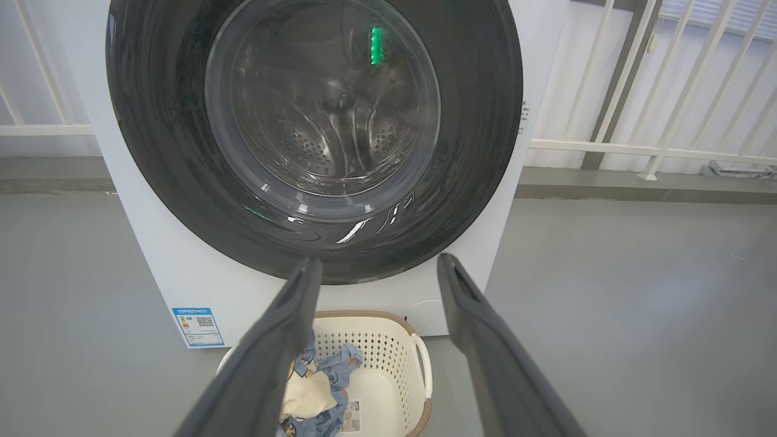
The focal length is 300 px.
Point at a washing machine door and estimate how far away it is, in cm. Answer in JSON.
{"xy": [158, 152], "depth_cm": 35.0}
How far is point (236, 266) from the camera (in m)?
0.46
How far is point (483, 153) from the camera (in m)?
0.37
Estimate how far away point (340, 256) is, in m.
0.43
